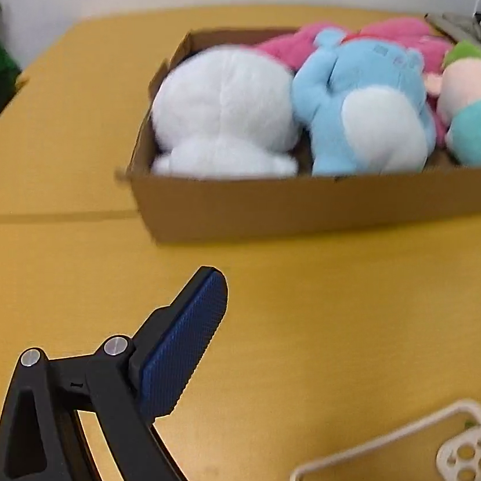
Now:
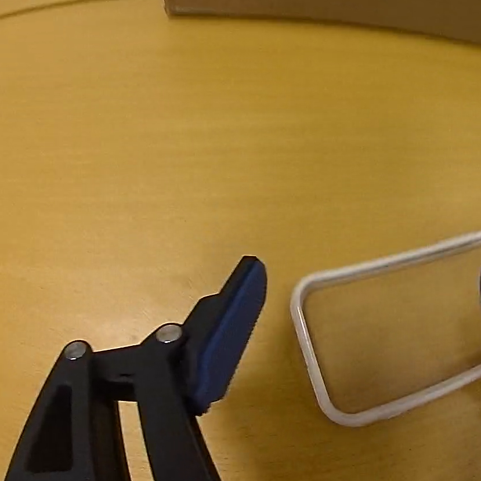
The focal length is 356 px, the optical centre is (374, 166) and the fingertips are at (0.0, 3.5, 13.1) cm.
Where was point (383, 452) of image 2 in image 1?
out of view
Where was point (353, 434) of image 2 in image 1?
out of view
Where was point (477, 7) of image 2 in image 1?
[423, 197]
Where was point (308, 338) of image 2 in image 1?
out of view
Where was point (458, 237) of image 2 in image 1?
[418, 421]
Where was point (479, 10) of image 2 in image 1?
[425, 198]
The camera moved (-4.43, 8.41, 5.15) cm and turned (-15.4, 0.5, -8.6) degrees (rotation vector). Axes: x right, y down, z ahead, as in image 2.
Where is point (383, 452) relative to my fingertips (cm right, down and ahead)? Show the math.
Match in image 1: out of view, so can't triangulate
Depth ≈ 12.2 cm
Right of the camera ≈ 0.4 cm
Down from the camera ≈ 12.9 cm
From the fingertips = (right, down, depth) - fingertips = (0.4, 12.9, 12.2) - (0.0, 3.5, 13.1) = (0.4, 9.4, -0.9) cm
Between the fingers? no
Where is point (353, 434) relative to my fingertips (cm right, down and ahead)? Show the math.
Match in image 1: out of view, so can't triangulate
Depth ≈ 12.5 cm
Right of the camera ≈ -0.9 cm
Down from the camera ≈ 11.9 cm
From the fingertips = (right, down, depth) - fingertips = (-0.9, 11.9, 12.5) - (0.0, 3.5, 13.1) = (-0.9, 8.4, -0.6) cm
Between the fingers? no
